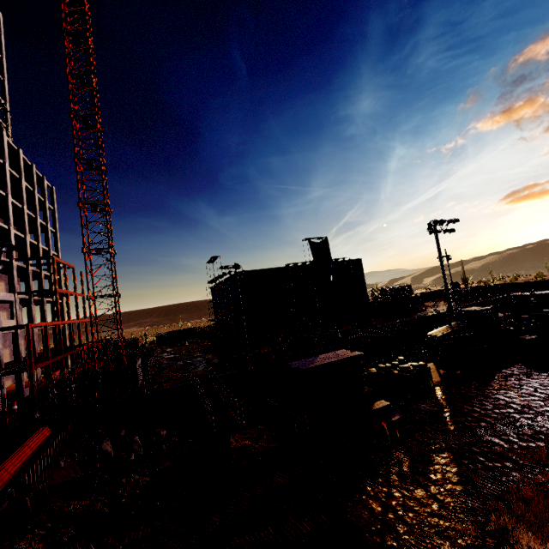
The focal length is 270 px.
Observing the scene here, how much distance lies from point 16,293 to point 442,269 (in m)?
44.8

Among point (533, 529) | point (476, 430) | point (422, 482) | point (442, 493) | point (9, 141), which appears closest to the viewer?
point (533, 529)

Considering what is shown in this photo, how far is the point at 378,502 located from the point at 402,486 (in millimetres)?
1134

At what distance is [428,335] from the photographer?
18438 millimetres

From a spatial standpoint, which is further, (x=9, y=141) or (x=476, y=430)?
(x=9, y=141)

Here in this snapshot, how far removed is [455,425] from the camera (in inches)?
498

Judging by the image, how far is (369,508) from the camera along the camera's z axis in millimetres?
8711

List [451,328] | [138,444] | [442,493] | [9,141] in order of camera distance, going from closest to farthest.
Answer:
[442,493], [451,328], [138,444], [9,141]

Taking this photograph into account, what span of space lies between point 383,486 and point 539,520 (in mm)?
4039

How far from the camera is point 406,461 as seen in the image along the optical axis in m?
10.6

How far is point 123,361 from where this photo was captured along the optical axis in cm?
2848

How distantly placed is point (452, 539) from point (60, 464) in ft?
74.7

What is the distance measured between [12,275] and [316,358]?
120ft

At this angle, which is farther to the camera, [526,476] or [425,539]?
[526,476]

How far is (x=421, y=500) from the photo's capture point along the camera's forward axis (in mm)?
8703

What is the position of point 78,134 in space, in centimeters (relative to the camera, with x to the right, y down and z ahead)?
(-2283, -1633, 3197)

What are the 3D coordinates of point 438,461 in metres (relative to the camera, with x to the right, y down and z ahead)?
(6.22, 7.07, 10.40)

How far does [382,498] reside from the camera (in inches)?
355

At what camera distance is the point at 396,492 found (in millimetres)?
9164

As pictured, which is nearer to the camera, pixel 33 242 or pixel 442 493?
pixel 442 493

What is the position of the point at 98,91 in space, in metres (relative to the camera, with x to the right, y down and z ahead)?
(-21.45, -22.29, 33.41)

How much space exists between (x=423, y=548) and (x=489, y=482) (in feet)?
12.0

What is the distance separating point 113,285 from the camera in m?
29.2
